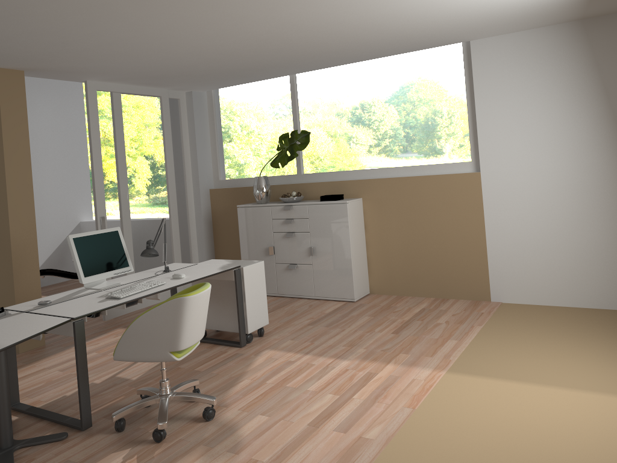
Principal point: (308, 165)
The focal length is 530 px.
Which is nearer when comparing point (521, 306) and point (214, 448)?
point (214, 448)

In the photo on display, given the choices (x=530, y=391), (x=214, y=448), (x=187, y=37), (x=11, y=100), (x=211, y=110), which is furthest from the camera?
(x=211, y=110)

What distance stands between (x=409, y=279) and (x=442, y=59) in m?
2.38

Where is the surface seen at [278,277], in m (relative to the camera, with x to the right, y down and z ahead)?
(-0.36, 1.30, 6.21)

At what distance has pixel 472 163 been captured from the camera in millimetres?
5455

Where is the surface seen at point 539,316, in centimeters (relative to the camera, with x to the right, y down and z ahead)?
(206, 135, 474)

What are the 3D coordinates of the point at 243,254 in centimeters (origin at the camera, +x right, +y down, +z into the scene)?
(-79, 108, 647)

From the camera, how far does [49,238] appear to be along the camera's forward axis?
823 centimetres

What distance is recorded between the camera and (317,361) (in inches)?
160

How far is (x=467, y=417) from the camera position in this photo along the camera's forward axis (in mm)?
3013

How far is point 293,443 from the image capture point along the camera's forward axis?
288 centimetres

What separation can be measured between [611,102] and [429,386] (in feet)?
9.94

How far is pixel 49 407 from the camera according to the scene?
3.61m

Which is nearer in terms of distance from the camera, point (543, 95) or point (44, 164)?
point (543, 95)

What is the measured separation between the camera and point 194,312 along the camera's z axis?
313cm

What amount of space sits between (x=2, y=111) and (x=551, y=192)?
16.9 ft

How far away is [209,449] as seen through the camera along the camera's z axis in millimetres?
2884

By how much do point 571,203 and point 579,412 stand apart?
238cm

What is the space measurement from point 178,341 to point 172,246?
3.73 meters

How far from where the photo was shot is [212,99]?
7.24 meters

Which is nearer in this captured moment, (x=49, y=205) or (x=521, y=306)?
(x=521, y=306)

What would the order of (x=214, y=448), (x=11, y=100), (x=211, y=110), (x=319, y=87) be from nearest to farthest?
(x=214, y=448) < (x=11, y=100) < (x=319, y=87) < (x=211, y=110)

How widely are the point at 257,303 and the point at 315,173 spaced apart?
7.06 feet
